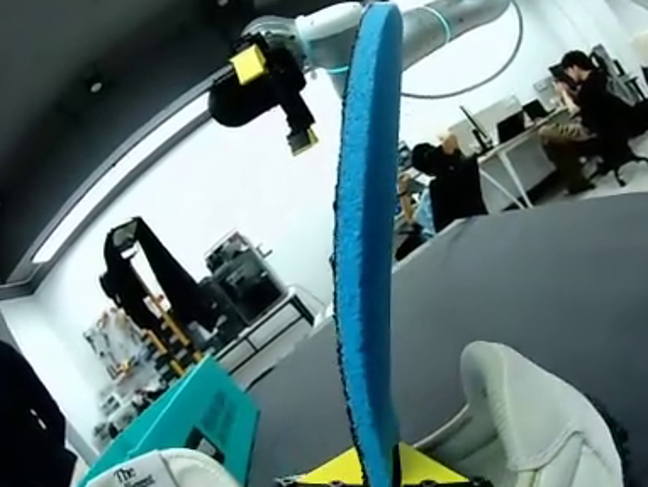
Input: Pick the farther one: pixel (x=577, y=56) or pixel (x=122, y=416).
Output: Pixel (x=122, y=416).
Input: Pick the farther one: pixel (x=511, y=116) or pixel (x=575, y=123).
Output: Pixel (x=511, y=116).
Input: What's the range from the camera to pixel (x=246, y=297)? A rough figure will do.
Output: 9 ft.
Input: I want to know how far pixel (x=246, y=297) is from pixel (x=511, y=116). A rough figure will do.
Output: 9 ft.
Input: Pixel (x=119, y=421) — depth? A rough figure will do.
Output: 8 ft.
